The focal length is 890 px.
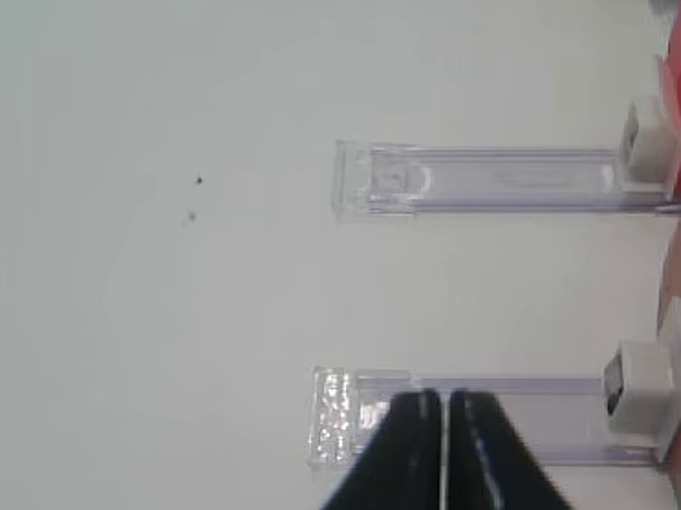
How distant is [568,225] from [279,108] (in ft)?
0.519

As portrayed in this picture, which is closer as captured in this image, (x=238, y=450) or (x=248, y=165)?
(x=238, y=450)

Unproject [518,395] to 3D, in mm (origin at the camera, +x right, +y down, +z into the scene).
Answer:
(69, 54, 342)

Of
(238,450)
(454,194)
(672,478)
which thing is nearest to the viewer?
(672,478)

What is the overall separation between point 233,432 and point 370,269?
8.8 centimetres

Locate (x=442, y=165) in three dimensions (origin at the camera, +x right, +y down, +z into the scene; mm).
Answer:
(47, -42, 415)

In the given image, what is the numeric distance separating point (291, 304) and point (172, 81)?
0.157 meters

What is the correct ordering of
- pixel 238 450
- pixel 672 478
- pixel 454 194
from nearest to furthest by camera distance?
1. pixel 672 478
2. pixel 238 450
3. pixel 454 194

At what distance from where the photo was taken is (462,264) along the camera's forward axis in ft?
1.260

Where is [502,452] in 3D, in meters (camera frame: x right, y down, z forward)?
(0.017, 0.021, 0.094)

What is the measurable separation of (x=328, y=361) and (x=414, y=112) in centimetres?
13.9

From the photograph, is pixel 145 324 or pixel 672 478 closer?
pixel 672 478

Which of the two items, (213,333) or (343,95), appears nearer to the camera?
(213,333)

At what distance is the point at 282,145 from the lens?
438 millimetres

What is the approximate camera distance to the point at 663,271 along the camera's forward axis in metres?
0.344

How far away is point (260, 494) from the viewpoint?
0.342m

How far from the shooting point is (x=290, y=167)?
1.408 ft

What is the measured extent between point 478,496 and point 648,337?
286mm

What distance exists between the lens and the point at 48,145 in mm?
462

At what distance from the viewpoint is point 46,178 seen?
451mm

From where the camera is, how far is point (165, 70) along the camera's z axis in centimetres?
48.0

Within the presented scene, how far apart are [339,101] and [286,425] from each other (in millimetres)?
172

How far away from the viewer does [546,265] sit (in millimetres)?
376
